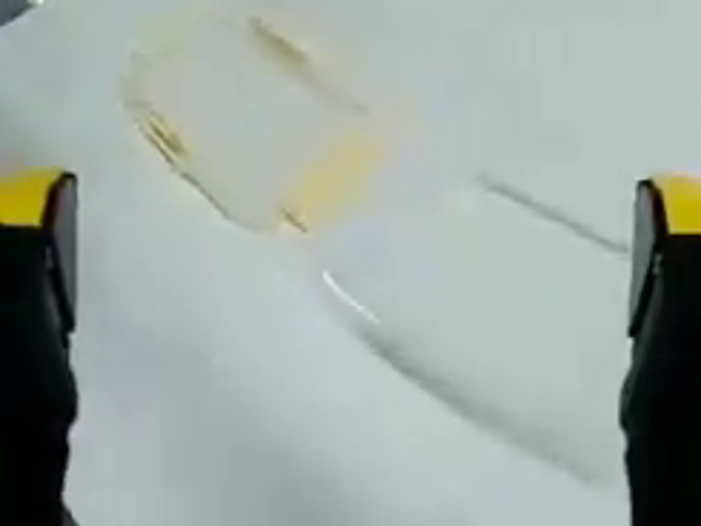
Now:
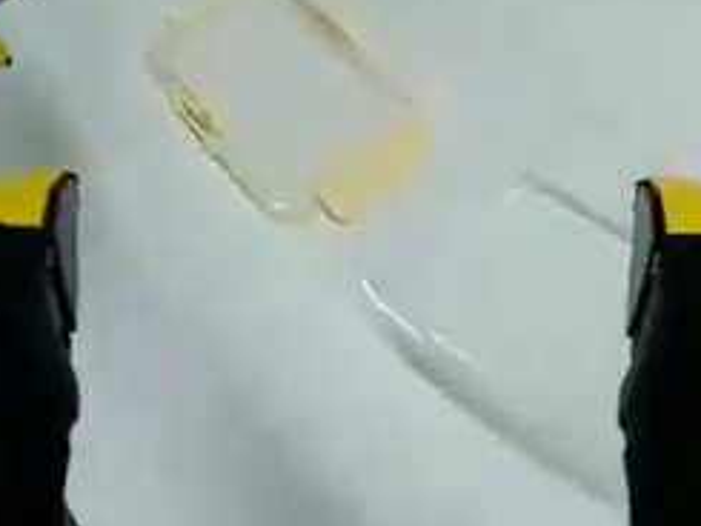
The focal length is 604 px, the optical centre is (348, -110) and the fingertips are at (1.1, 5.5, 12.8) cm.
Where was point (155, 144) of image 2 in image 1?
[128, 166]
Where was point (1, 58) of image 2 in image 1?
out of view
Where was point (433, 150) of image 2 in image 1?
[391, 159]
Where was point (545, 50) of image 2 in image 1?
[496, 62]
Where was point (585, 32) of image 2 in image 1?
[535, 45]
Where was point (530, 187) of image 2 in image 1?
[484, 187]
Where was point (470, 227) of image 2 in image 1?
[429, 229]
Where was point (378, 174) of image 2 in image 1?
[339, 184]
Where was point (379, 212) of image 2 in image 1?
[338, 218]
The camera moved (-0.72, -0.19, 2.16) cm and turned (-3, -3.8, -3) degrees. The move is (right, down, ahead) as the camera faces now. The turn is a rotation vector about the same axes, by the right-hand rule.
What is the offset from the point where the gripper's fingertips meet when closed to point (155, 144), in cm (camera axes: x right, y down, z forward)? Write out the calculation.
Same point in image 1: (128, 166)
Lens distortion: too large to triangulate
Depth ≈ 32.1 cm
Right of the camera ≈ -11.4 cm
Down from the camera ≈ 15.0 cm
From the fingertips = (right, down, depth) - fingertips = (-11.4, 15.0, 32.1) - (1.1, 5.5, 12.8) = (-12.5, 9.5, 19.3) cm
Between the fingers? no
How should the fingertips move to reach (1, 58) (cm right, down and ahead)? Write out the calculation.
Same point in image 1: out of view, so can't triangulate
Depth ≈ 20.3 cm
Right of the camera ≈ -13.7 cm
Down from the camera ≈ 6.6 cm
From the fingertips = (right, down, depth) - fingertips = (-13.7, 6.6, 20.3) - (1.1, 5.5, 12.8) = (-14.8, 1.1, 7.5) cm
Between the fingers? no
